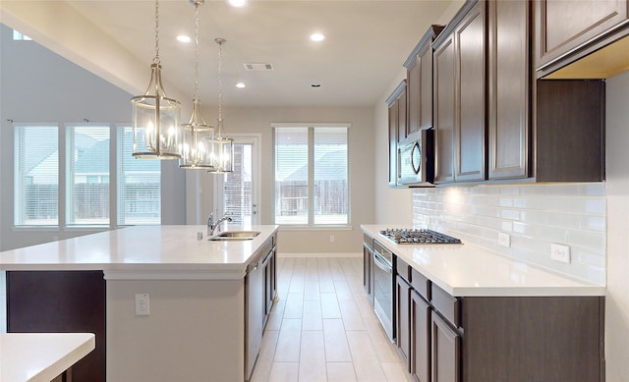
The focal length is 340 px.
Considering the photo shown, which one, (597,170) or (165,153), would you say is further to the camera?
(165,153)

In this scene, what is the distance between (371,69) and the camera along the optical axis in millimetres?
4527

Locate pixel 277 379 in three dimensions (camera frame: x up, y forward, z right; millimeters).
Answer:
(-1339, 2389, -262)

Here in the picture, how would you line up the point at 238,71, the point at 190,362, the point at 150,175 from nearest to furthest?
1. the point at 190,362
2. the point at 238,71
3. the point at 150,175

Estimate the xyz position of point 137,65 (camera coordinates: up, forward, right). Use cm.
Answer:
(157, 420, -221)

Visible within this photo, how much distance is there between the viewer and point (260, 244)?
271cm

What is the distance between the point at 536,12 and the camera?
4.40ft

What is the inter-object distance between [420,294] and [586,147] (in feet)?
3.66

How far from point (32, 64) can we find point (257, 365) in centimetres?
751

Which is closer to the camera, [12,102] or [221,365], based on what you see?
[221,365]

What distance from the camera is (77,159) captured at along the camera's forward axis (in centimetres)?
666

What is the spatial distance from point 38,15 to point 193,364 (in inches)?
113

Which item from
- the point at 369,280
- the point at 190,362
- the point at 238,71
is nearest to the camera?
the point at 190,362

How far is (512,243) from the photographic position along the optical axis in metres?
2.02

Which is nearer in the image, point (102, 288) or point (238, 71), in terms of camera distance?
point (102, 288)

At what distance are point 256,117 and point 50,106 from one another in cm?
406

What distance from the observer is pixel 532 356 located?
1.43 meters

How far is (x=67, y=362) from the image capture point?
800 millimetres

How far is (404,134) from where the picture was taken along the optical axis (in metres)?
3.19

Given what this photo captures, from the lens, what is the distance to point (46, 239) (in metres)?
6.65

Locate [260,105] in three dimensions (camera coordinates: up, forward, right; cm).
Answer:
(164, 646, -103)

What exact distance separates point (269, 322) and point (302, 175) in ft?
11.9

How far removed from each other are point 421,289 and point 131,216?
6.25 meters
